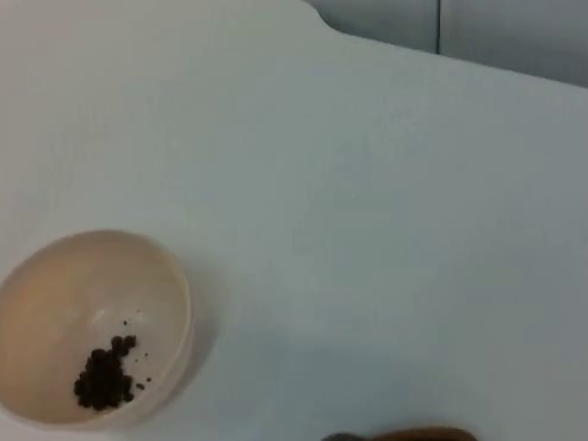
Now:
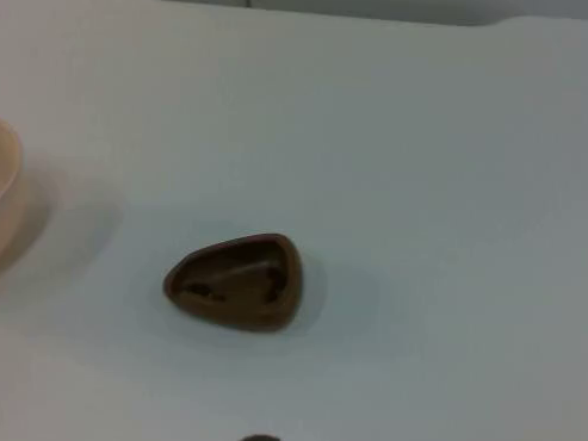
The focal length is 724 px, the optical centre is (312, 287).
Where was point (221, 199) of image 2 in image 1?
[396, 343]
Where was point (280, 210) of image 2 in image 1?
[463, 369]
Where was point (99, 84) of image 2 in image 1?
[269, 156]
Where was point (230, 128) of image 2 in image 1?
[410, 238]
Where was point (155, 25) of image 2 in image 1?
[332, 73]
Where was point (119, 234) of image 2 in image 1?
[286, 376]
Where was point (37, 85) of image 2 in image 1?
[204, 150]
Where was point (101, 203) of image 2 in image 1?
[268, 329]
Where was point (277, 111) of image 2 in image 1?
[465, 220]
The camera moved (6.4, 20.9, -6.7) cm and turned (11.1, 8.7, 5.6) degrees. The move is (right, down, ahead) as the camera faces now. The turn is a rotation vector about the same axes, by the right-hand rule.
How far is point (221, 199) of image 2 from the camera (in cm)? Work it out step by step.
In image 1: (396, 343)
Lens distortion: small
With the camera's turn undone = (396, 343) rotated by (-11.1, -8.7, -5.6) degrees = (299, 484)
Parallax in y = 484 − 199 = 285 px
Pixels from centre = 484 − 287 = 197 px
Depth = (focal length × move down − pixels from centre × move ahead) / parallax = (724 × 20.9 − 197 × (-6.7)) / 285 = (15131.6 − (-1319.9)) / 285 = 16451.5 / 285 = 57.7 cm
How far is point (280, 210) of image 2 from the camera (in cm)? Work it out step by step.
In image 1: (463, 369)
Lens distortion: small
With the camera's turn undone = (463, 369) rotated by (-11.1, -8.7, -5.6) degrees = (369, 502)
Parallax in y = 502 − 210 = 292 px
Pixels from centre = 502 − 287 = 215 px
Depth = (focal length × move down − pixels from centre × move ahead) / parallax = (724 × 20.9 − 215 × (-6.7)) / 292 = (15131.6 − (-1440.5)) / 292 = 16572.1 / 292 = 56.8 cm
